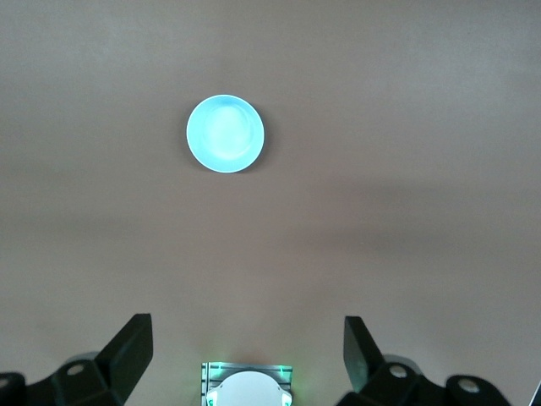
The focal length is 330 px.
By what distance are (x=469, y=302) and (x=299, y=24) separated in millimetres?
625

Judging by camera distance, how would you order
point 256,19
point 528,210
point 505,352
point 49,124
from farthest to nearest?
point 505,352
point 528,210
point 49,124
point 256,19

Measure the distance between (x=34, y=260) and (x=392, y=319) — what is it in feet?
2.344

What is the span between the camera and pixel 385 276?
0.644 m

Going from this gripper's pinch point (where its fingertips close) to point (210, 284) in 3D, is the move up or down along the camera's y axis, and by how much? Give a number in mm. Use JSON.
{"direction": "down", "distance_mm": 97}

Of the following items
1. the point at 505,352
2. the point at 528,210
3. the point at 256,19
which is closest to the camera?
the point at 256,19

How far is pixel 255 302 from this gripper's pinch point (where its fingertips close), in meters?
0.509

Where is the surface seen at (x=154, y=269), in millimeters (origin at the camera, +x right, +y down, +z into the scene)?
(-227, 125, 624)

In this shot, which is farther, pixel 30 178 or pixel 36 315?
pixel 36 315

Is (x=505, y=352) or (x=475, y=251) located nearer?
(x=475, y=251)

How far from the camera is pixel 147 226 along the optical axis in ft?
1.960

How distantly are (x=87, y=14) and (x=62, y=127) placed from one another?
0.180 metres

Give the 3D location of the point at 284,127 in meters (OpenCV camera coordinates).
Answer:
(0.020, -0.130, 0.552)

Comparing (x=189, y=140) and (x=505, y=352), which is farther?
(x=505, y=352)

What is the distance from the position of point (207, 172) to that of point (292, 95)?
7.70 inches

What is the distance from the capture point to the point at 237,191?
58.3cm

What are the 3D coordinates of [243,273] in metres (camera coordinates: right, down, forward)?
(-0.057, 0.134, 0.633)

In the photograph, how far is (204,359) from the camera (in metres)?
0.694

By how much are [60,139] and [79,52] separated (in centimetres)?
14.5

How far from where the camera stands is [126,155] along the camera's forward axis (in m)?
0.557

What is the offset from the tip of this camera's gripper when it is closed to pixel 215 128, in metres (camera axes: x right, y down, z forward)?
(-0.085, -0.187, 0.383)

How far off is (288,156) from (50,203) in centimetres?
43.2

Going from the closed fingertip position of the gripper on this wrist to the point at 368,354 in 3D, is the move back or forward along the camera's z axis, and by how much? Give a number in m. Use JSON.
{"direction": "back", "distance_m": 0.049}

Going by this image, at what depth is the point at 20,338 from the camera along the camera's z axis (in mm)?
662

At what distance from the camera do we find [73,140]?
0.546 metres

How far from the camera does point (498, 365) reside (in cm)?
72.3

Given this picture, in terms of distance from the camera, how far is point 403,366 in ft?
0.345
